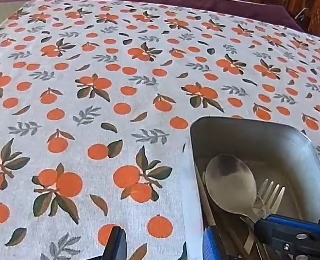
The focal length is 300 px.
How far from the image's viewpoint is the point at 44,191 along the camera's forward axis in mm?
248

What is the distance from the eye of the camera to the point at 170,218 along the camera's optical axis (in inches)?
9.57

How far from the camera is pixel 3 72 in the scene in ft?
1.256

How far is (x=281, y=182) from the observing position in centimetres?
28.5

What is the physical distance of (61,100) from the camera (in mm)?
346

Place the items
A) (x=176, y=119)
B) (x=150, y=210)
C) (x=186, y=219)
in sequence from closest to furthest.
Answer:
(x=186, y=219) → (x=150, y=210) → (x=176, y=119)

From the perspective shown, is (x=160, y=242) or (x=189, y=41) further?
(x=189, y=41)

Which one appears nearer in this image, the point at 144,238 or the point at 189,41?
the point at 144,238

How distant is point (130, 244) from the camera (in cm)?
22.1

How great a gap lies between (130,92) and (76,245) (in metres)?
0.210

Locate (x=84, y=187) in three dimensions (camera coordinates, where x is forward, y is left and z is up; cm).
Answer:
(25.6, 6.7, -5.1)

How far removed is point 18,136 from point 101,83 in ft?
0.437

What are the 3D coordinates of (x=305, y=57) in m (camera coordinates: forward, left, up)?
(0.558, -0.300, 0.157)

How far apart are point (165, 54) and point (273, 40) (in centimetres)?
27.9

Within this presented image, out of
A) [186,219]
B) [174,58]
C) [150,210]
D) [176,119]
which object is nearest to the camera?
[186,219]

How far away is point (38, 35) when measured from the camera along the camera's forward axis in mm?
480

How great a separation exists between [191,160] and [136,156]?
8.7 cm

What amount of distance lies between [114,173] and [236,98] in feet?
0.676

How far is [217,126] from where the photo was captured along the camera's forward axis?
0.885 feet

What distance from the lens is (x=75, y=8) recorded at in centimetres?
59.8

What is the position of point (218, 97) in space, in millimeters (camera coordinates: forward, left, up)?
(388, -76, 43)

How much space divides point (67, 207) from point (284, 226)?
174mm

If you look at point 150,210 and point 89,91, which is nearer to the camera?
point 150,210
